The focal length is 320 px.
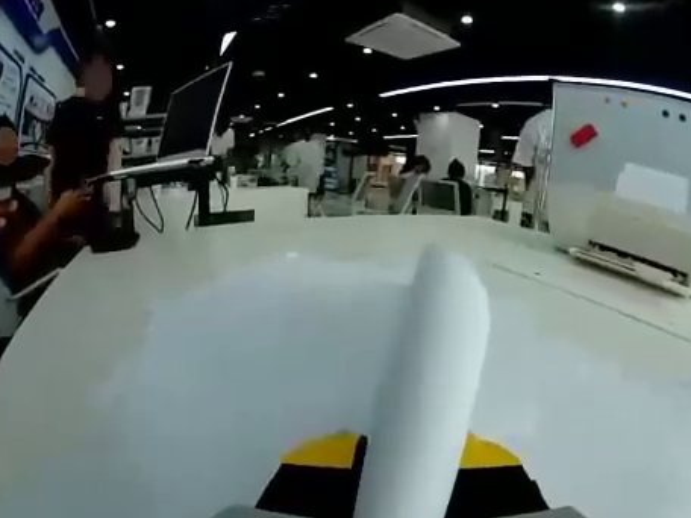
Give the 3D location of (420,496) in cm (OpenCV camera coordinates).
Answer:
(1.7, 6.1, 6.4)

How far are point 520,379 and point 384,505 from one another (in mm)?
129

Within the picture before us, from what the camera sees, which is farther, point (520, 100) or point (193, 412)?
point (520, 100)

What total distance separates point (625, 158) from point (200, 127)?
1303mm

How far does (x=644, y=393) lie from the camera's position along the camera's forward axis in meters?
0.12

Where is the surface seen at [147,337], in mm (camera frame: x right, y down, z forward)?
(-141, 49, 187)

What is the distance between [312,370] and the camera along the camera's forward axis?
16.6 centimetres

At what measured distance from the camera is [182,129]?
0.73 m

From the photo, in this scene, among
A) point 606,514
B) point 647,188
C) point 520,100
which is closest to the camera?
point 606,514

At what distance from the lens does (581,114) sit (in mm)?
864

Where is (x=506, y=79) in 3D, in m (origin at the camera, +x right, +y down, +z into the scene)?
(2.133, -2.652, 3.591)

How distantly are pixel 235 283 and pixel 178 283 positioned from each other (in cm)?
6.5

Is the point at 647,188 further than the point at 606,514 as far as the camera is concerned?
Yes

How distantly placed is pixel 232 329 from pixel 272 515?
160 mm

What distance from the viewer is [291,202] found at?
2162 millimetres

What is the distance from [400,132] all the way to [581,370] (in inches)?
222.39

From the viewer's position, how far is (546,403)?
131 millimetres

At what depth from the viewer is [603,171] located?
2.717ft

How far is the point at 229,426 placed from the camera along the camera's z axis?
4.70 inches

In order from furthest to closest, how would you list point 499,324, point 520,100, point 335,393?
1. point 520,100
2. point 499,324
3. point 335,393

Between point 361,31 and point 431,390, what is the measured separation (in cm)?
375.7

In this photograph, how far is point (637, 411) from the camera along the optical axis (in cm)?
10.8

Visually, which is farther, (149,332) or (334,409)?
(149,332)
